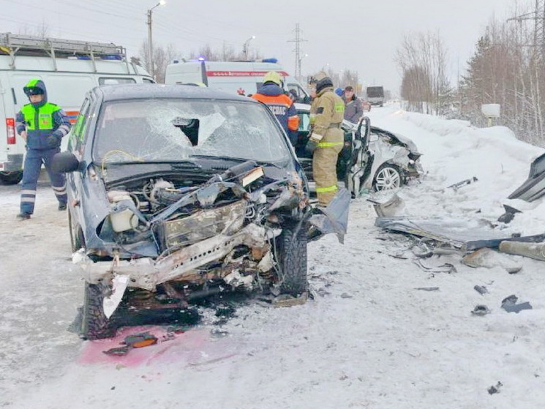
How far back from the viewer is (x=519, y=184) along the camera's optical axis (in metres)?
7.83

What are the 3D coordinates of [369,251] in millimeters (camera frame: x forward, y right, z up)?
(5980, 1065, -516)

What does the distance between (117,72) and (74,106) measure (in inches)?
61.8

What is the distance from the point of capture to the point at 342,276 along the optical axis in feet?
16.9

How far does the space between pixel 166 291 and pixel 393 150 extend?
20.2ft

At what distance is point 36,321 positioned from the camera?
4.14m

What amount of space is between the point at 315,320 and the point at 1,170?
306 inches

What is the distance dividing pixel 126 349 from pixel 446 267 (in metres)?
3.23

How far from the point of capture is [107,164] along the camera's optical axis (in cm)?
426

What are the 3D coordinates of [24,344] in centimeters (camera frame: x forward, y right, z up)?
(372, -170, -96)

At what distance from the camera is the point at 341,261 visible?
18.4 ft

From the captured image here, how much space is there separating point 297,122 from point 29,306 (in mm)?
4103

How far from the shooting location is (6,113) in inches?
376

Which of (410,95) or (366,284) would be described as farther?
(410,95)

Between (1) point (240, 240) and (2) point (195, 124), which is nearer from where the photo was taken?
(1) point (240, 240)

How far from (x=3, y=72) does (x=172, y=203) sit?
7.39 m

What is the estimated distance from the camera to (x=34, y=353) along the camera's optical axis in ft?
11.7

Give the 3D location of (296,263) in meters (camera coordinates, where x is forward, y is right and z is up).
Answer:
(4.24, 0.19, -0.46)

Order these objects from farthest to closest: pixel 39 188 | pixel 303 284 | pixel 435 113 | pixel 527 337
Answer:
pixel 435 113 → pixel 39 188 → pixel 303 284 → pixel 527 337

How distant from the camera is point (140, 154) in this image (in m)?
4.40

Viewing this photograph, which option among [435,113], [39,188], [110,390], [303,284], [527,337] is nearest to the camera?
[110,390]

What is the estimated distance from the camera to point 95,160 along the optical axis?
14.1 feet
